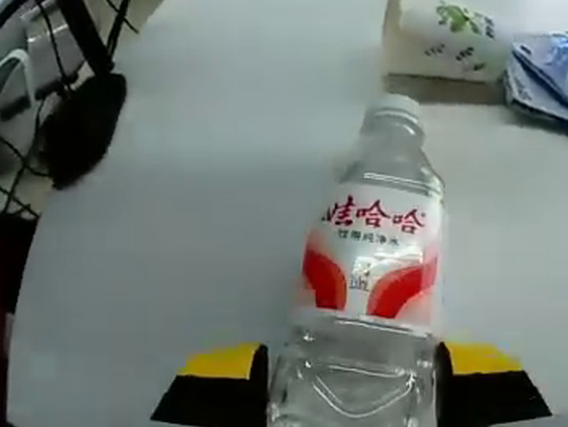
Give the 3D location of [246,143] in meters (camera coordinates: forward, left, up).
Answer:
(0.208, 0.024, 0.043)

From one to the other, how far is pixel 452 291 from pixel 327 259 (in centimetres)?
7.8

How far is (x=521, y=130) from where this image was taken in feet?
0.606

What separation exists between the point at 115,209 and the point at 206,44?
0.169 m

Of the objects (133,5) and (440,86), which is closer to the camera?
(440,86)

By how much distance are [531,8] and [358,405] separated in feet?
1.435

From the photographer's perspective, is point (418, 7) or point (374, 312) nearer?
point (374, 312)

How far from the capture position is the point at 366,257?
10.5 cm

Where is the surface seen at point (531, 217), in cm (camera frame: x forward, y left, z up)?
(15.5, -13.7, -0.4)

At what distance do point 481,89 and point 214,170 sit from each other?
19.4cm

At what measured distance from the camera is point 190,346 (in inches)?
6.04

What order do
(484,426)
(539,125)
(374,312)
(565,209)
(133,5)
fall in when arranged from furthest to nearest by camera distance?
(133,5)
(539,125)
(565,209)
(374,312)
(484,426)

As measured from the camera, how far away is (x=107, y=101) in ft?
0.771

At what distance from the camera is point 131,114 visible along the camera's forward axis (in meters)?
0.242

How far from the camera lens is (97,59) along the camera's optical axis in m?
0.404

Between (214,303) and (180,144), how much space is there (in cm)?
10.9

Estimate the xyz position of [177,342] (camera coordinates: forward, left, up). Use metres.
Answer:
(0.155, 0.055, -0.063)

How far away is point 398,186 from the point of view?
0.117 meters

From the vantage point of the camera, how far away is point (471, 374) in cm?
7.4

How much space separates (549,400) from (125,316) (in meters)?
0.219

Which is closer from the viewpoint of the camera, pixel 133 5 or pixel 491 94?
pixel 491 94

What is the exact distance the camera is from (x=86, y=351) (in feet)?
0.517

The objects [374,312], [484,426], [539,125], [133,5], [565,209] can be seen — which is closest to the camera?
[484,426]
